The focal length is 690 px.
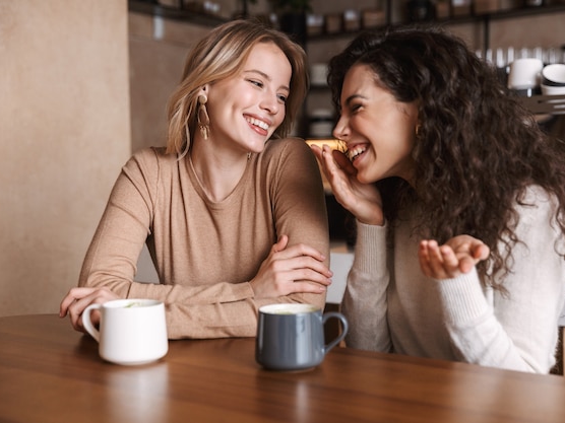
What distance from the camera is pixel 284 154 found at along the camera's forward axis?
149 cm

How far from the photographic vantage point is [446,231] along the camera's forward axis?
47.6 inches

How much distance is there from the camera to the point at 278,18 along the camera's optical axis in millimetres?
4869

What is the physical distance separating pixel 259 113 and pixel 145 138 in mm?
2866

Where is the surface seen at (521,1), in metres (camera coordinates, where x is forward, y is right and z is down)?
(4.09, 1.44, -1.27)

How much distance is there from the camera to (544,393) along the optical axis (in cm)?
79

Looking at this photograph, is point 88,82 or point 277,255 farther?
point 88,82

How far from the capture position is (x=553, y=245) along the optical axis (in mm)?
1148

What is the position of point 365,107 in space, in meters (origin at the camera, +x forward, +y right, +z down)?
(1.28, 0.15, -0.20)

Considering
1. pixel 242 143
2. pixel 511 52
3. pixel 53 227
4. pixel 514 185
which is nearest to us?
pixel 514 185

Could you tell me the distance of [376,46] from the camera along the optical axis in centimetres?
133

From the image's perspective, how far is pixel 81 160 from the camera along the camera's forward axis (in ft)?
7.91

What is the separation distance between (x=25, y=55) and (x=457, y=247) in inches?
69.0

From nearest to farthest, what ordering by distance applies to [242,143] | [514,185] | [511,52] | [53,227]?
[514,185], [242,143], [53,227], [511,52]

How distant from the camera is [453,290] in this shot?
1.04 metres

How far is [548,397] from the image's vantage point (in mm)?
779

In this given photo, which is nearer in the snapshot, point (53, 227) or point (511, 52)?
point (53, 227)

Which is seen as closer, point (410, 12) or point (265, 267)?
point (265, 267)

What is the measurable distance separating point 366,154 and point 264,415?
2.19ft

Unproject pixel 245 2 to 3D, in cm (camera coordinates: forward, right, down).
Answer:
(455, -25, -139)

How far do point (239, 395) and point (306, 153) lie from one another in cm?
78

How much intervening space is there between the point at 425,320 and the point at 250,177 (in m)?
0.50

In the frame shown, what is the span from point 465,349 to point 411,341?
23cm
